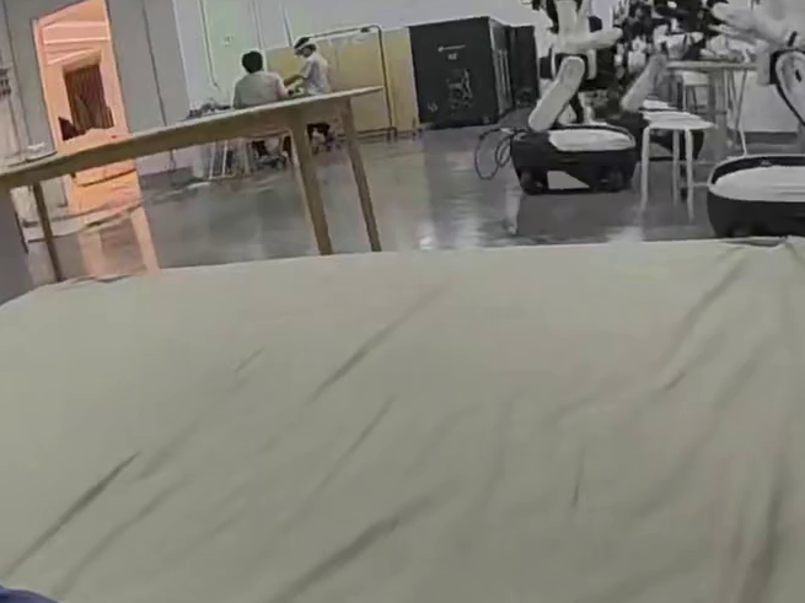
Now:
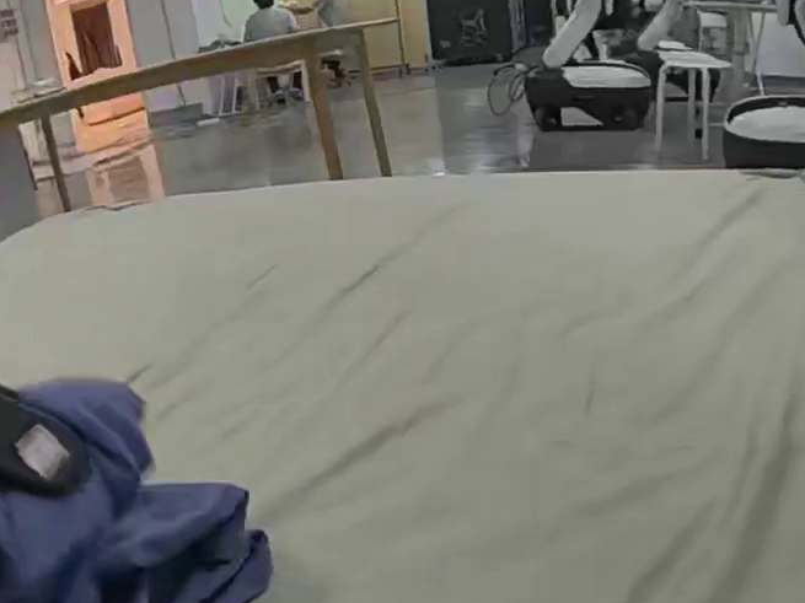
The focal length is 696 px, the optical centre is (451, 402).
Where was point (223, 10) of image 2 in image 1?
[212, 74]
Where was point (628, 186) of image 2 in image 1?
[614, 260]
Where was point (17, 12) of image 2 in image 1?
[10, 72]
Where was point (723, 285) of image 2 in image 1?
[709, 365]
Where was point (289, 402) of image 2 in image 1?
[277, 496]
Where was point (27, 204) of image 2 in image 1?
[18, 268]
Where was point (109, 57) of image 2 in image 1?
[101, 117]
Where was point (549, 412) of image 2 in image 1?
[537, 507]
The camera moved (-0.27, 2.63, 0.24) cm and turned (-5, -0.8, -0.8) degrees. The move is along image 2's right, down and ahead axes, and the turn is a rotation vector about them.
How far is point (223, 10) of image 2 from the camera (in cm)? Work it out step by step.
In image 1: (212, 74)
Lens distortion: too large to triangulate
Depth by eye ~ 649.5 cm
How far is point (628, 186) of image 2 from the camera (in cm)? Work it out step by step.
In image 1: (614, 260)
Lens distortion: too large to triangulate
Depth by eye ~ 102.5 cm
